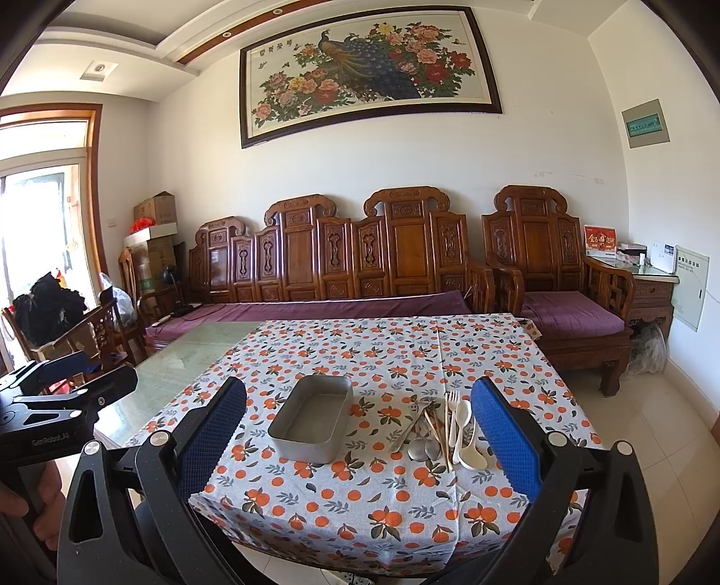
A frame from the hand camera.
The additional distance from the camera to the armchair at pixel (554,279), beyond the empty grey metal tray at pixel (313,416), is 841 millimetres.
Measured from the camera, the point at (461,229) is 1513 millimetres away.
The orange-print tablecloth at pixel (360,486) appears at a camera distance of 366 millimetres.
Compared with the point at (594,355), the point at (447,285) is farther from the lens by 666 millimetres.
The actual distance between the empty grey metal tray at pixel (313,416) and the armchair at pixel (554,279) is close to 1587 millimetres.
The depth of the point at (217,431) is 87 millimetres.
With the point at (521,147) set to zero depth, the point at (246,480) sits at -946 millimetres.
